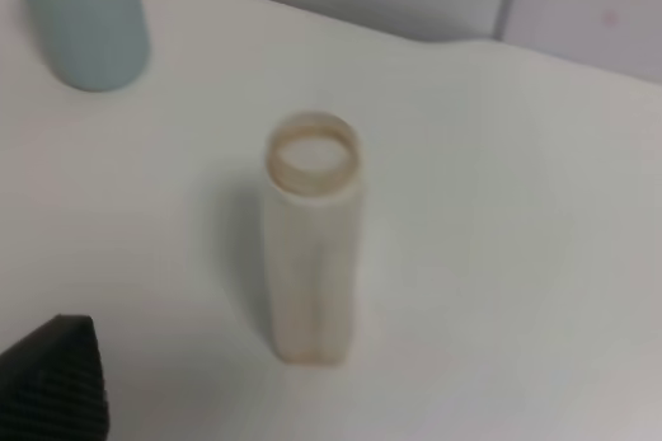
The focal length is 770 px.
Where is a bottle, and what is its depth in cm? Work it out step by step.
Location: (311, 251)
Edge pixels: (262, 234), (359, 241)
Apparent span = √((359 − 262)² + (241 − 234)²) = 97 px
Real span ≈ 4.1 cm
Depth = focal length × real span ÷ apparent span = 770 × 4.1 ÷ 97 = 32.5 cm
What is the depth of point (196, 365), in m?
0.39
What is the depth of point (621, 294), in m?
0.44
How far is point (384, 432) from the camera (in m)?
0.38
